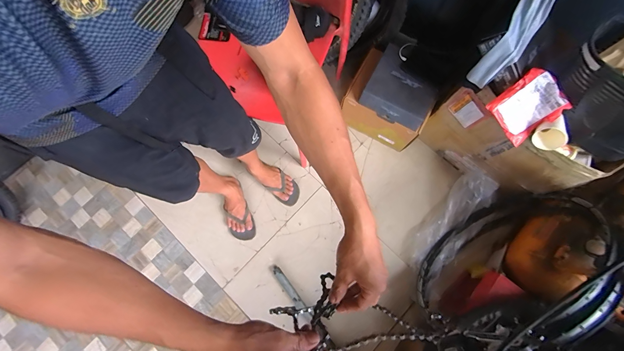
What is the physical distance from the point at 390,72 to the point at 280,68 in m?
0.82

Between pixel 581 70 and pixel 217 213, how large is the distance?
1260 millimetres

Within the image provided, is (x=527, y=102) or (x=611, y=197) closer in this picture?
(x=527, y=102)

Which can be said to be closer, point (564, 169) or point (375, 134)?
point (564, 169)

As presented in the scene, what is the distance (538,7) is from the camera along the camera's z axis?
683 mm

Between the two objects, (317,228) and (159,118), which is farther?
(317,228)

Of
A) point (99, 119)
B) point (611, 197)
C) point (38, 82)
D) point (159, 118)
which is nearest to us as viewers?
point (38, 82)

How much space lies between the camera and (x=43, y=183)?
4.066ft

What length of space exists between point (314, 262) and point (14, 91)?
1.08 metres

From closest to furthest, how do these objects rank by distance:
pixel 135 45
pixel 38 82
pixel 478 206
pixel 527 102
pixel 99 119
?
1. pixel 38 82
2. pixel 135 45
3. pixel 99 119
4. pixel 527 102
5. pixel 478 206

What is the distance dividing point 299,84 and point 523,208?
1.10m

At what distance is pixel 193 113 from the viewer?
60.5cm

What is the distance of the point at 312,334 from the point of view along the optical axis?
39.4 cm

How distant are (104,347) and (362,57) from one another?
1.56 m

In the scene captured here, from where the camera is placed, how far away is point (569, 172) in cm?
79.9

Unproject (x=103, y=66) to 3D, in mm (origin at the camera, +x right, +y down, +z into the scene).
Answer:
(-206, -107, 281)

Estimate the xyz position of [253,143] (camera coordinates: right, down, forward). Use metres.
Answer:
(-0.174, -0.096, 0.847)

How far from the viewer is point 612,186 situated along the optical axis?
903 millimetres

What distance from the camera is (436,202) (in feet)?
4.04

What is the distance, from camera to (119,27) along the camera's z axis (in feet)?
0.82

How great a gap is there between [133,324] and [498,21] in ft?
3.46

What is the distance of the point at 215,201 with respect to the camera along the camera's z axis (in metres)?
1.24

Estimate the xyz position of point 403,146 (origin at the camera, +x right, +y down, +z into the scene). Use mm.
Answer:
(392, -125, 1216)
